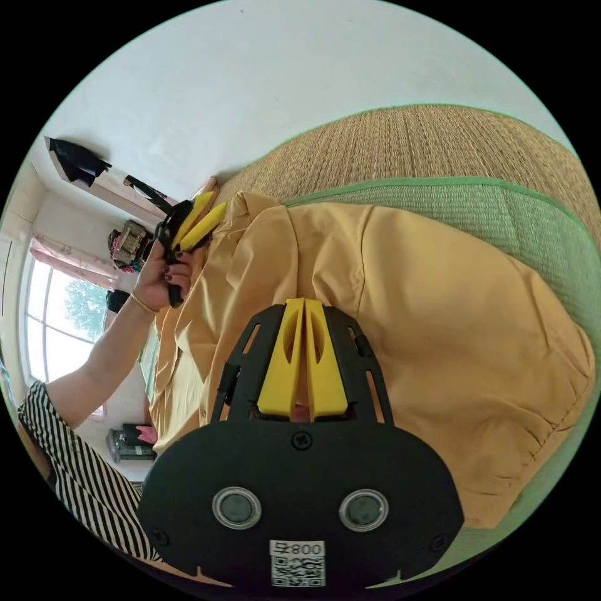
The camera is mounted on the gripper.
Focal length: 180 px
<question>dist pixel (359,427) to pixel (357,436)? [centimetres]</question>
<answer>0.3 centimetres</answer>
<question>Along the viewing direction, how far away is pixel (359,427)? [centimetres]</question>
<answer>4.7 centimetres</answer>
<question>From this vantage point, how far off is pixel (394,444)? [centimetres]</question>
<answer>4.1 centimetres</answer>
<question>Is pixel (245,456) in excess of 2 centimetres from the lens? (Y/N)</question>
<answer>Y</answer>
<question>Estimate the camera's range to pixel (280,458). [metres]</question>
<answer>0.039 metres</answer>
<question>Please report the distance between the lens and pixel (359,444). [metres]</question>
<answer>0.043 metres</answer>
